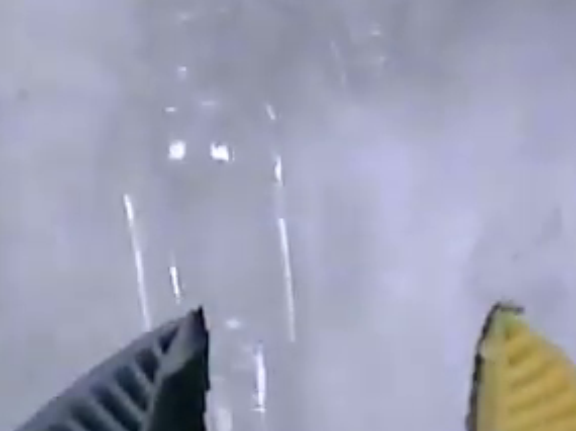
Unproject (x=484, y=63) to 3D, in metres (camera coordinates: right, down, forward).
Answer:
(0.041, -0.032, 0.191)

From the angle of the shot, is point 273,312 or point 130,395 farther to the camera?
point 273,312

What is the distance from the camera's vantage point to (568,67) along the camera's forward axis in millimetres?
191

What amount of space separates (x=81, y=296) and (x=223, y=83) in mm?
63

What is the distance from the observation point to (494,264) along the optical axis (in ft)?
0.69

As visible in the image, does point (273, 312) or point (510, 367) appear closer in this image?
point (510, 367)

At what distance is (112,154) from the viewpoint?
202 millimetres

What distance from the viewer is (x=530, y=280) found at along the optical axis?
212mm

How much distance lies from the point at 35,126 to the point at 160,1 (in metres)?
0.04

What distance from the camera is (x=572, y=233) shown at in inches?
8.13

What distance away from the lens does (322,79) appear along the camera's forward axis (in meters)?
0.19

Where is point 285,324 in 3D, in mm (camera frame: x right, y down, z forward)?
(0, 26, 218)

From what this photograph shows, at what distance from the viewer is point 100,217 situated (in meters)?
0.21

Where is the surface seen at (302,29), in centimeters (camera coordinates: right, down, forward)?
(0.3, -3.9, 18.9)

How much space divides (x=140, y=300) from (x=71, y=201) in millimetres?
29

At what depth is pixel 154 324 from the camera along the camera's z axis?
0.720 ft

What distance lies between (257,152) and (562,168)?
0.220 ft

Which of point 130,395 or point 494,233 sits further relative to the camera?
point 494,233

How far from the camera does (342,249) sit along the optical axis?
210mm

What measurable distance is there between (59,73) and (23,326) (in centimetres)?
6.4

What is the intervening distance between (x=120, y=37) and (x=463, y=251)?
0.09m
